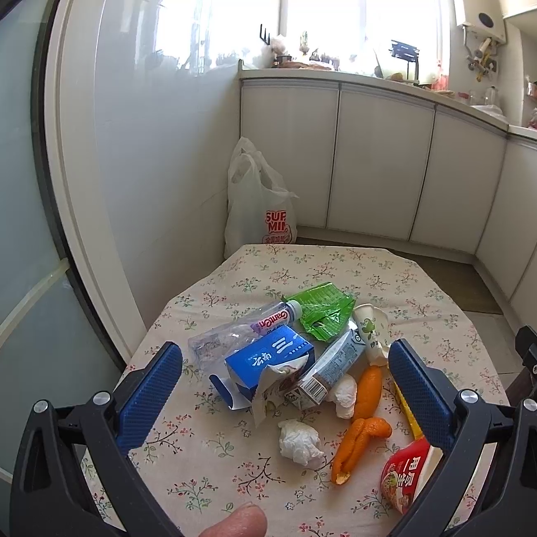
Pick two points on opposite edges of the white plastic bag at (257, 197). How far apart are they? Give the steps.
Actual size ≈ 23.3 cm
Edges: (228, 197), (290, 198)
Apparent size = √((290 − 228)² + (198 − 197)²) = 62 px
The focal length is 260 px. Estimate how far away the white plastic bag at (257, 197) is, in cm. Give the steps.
Depth = focal length × actual size ÷ apparent size = 260 × 23.3 ÷ 62 = 97.7 cm
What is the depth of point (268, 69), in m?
0.764
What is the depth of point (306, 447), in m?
0.225
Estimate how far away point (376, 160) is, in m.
0.921
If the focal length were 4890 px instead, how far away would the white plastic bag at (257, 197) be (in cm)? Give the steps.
Depth = focal length × actual size ÷ apparent size = 4890 × 23.3 ÷ 62 = 1837.7 cm
